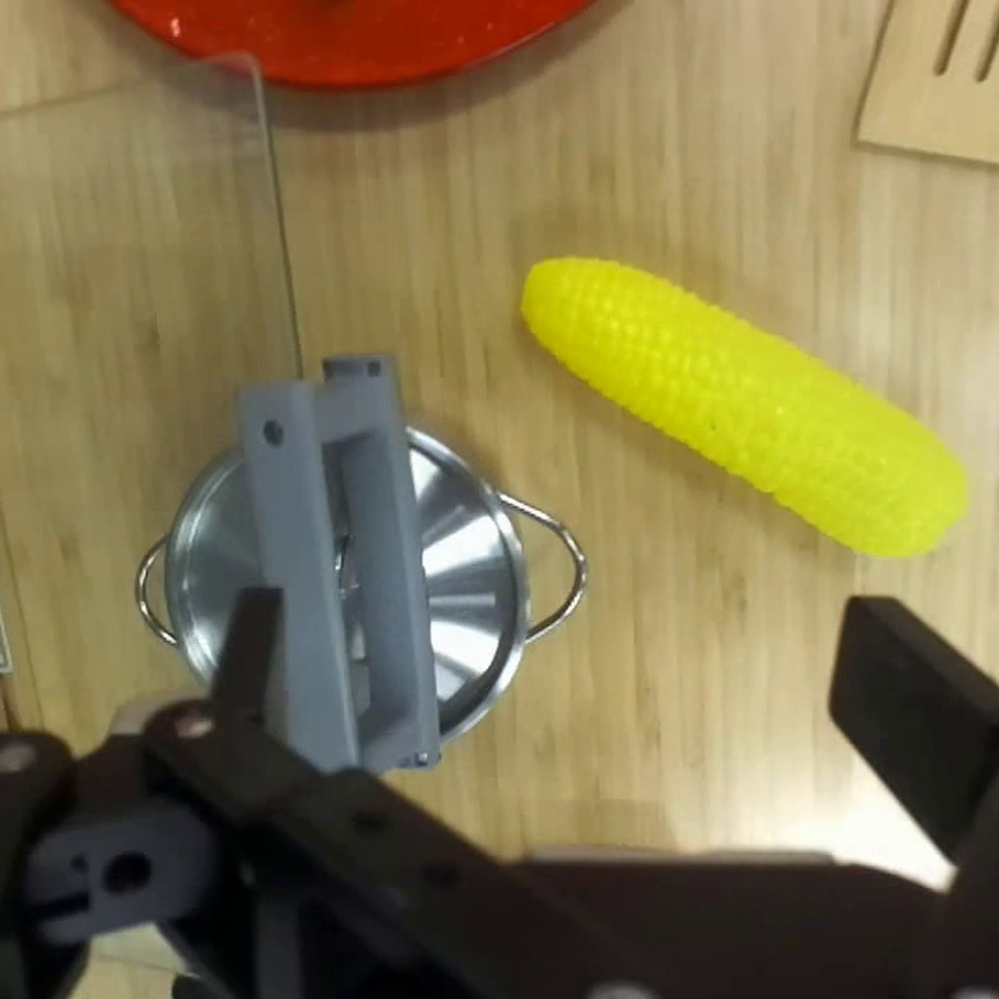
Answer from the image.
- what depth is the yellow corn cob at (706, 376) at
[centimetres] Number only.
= 31.7
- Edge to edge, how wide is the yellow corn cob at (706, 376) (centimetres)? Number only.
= 4.2
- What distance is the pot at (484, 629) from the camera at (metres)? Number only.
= 0.328
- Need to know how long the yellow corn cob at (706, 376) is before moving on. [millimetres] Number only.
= 150
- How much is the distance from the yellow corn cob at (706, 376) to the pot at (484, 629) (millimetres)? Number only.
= 106
